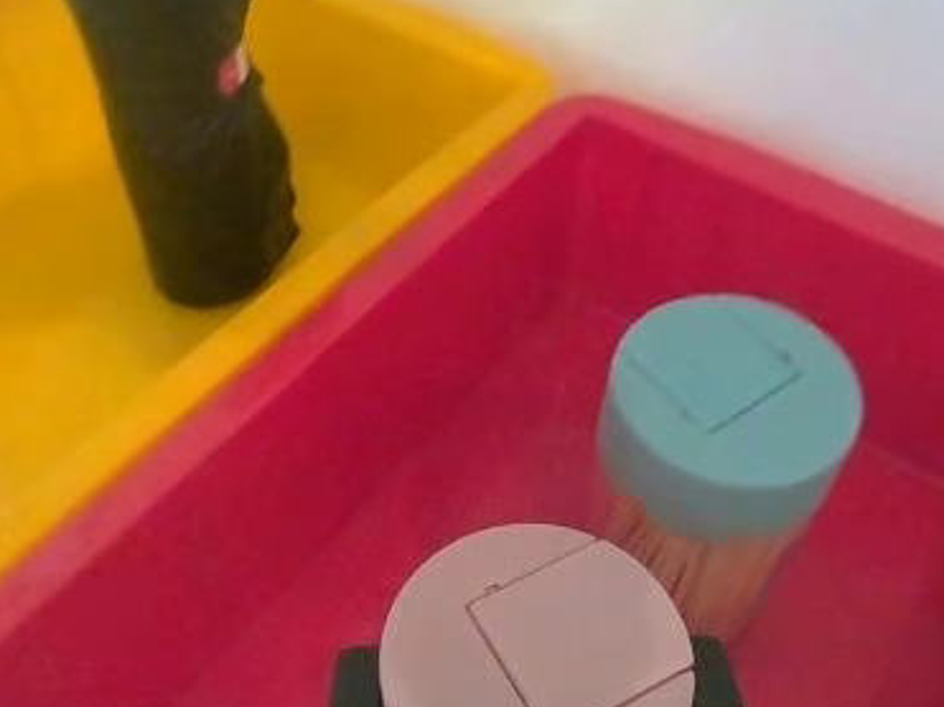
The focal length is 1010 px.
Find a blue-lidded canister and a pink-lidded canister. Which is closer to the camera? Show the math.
Blue-lidded canister: pixel (731, 413), depth ≈ 19.2 cm
Pink-lidded canister: pixel (535, 670), depth ≈ 15.7 cm
Depths: 15.7 < 19.2
Answer: pink-lidded canister
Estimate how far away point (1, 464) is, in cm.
27.9
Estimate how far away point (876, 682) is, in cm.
24.8
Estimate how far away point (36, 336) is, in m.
0.31
